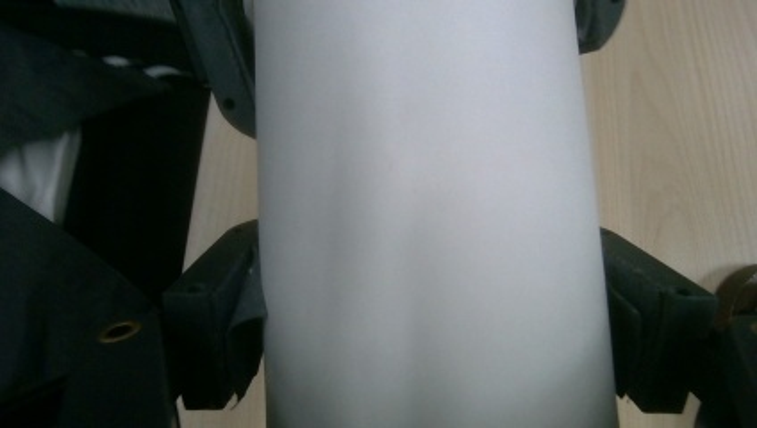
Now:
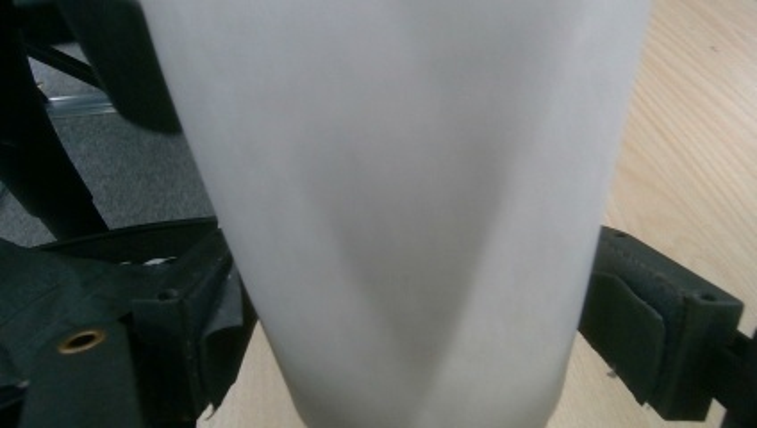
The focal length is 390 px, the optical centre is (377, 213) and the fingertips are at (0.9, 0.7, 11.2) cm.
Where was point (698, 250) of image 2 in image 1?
[680, 201]
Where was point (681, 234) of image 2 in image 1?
[669, 181]
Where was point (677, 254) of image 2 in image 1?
[662, 200]
